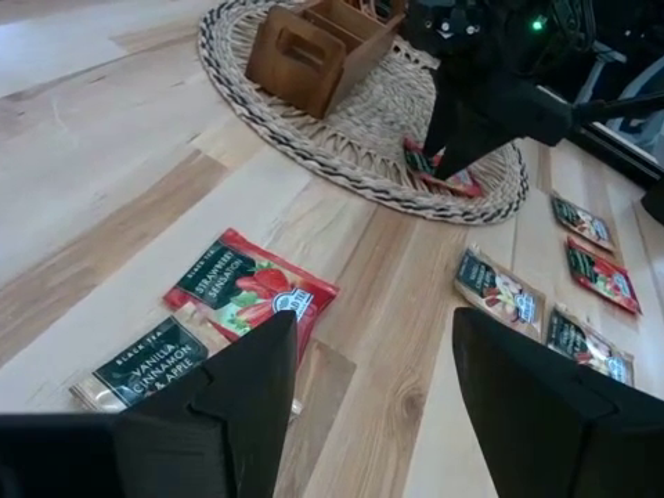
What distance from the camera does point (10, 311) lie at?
7.60 inches

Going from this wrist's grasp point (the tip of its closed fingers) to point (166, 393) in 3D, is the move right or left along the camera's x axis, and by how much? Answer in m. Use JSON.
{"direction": "left", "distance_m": 0.036}

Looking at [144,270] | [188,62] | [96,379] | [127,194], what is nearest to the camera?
[96,379]

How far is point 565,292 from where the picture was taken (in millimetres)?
382

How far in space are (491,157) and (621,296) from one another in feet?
0.63

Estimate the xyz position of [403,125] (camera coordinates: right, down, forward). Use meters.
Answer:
(0.072, -0.126, 0.456)

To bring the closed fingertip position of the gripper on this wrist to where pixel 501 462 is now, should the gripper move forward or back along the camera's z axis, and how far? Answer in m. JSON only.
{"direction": "back", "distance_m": 0.028}

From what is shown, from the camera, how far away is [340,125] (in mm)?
407

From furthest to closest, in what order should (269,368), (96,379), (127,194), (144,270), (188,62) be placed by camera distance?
(188,62), (127,194), (144,270), (96,379), (269,368)

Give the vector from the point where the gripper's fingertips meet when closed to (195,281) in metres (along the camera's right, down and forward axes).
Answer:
(-0.084, -0.003, 0.130)

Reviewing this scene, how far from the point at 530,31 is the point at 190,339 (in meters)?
0.32

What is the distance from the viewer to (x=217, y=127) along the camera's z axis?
1.111ft

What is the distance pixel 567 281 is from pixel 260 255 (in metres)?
0.28

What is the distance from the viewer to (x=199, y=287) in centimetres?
23.7

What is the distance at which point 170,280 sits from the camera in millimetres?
236

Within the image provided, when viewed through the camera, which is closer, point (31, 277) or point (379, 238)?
point (31, 277)

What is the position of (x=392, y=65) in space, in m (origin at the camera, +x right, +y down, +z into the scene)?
(0.074, -0.225, 0.549)

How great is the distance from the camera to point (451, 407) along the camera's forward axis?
0.25 m

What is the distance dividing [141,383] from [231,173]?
6.44 inches

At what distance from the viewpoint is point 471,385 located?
9.3 centimetres

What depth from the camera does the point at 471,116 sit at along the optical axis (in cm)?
36.0

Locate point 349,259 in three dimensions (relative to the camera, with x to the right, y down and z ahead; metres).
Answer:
(0.012, 0.007, 0.302)

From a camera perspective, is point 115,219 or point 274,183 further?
point 274,183

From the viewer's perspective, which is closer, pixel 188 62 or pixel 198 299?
pixel 198 299

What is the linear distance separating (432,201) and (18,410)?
31.5 cm

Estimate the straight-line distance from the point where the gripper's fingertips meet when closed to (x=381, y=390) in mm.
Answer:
146

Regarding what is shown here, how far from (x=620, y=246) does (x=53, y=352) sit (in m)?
0.53
